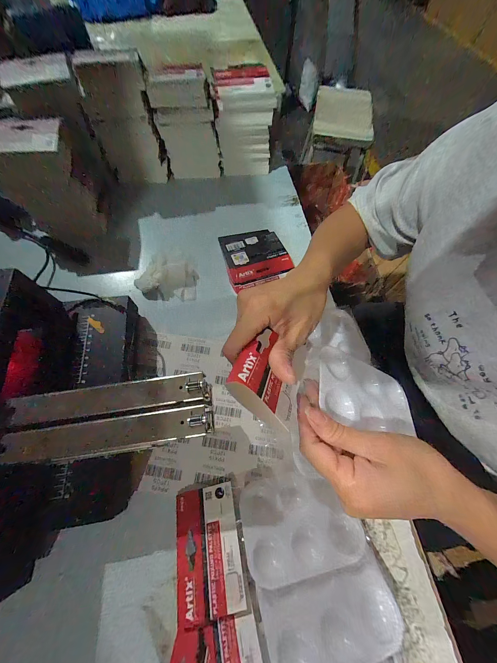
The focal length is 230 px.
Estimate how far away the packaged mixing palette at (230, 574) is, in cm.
24.8
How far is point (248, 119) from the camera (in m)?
0.433
